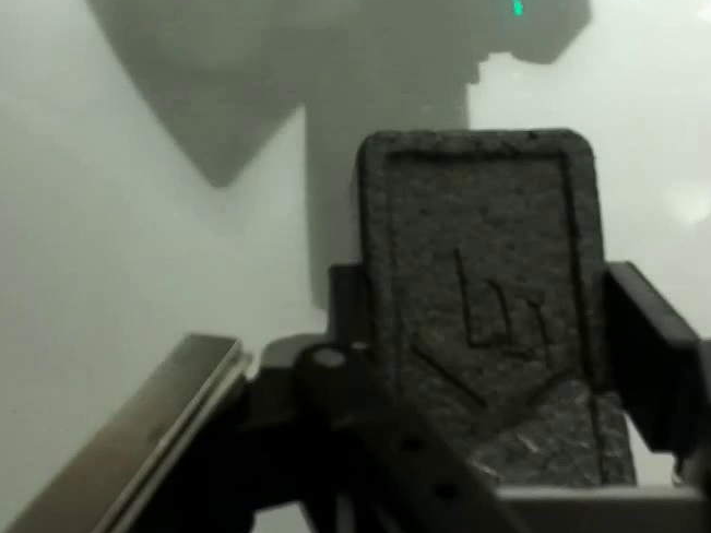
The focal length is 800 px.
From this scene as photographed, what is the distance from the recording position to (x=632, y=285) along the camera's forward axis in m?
0.15

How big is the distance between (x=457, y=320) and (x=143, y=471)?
0.07 metres

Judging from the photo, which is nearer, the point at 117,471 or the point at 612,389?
the point at 117,471

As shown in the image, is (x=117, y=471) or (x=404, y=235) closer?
(x=117, y=471)

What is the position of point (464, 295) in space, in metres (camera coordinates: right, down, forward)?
(0.021, 0.006, 0.157)

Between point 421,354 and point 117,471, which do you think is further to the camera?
point 421,354

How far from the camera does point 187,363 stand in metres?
0.12

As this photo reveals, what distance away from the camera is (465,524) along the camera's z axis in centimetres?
8.2

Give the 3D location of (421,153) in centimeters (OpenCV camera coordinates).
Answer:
(1.4, -2.4, 16.8)

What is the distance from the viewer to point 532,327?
15.5 cm

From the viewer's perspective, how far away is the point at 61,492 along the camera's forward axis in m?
0.09

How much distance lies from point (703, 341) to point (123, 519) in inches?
3.67

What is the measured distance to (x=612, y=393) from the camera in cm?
15.4

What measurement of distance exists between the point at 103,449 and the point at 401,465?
37 millimetres

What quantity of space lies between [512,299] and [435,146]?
1.41 inches

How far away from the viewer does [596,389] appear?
15.4 centimetres

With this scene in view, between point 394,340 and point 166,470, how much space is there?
64 mm

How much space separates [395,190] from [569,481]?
0.214 feet

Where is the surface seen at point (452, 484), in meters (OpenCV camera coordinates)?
(0.011, 0.024, 0.090)

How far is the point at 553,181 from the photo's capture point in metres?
0.17

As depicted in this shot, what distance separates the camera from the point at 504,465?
5.86 inches
